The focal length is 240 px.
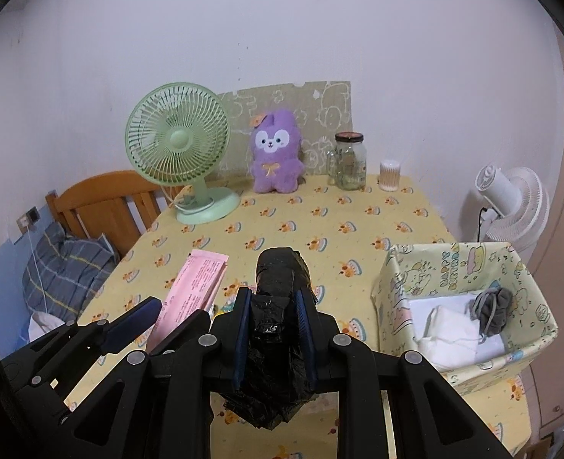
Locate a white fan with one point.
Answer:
(512, 203)

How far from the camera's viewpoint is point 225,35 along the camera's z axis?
1.563 feet

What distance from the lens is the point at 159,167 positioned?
0.404m

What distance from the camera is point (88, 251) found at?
0.761m

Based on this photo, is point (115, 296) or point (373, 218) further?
point (373, 218)

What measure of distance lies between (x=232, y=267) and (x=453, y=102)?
76.1 cm

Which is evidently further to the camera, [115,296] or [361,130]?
[361,130]

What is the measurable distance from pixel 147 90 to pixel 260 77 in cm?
37.0

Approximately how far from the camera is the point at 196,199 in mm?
572

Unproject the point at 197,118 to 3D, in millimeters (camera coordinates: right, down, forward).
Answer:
(-159, -213, 394)

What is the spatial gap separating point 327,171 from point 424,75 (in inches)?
17.30

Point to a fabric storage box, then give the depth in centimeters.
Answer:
(394, 280), 20.4 centimeters

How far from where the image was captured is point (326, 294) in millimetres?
321

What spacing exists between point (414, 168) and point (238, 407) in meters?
0.753

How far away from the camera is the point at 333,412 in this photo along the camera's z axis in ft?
0.597

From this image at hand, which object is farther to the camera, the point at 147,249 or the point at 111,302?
the point at 147,249

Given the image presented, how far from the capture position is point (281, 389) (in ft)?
0.322

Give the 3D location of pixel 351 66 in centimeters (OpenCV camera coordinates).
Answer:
(19.0, -43.9, 50.3)

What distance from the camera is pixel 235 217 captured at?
1.758 ft
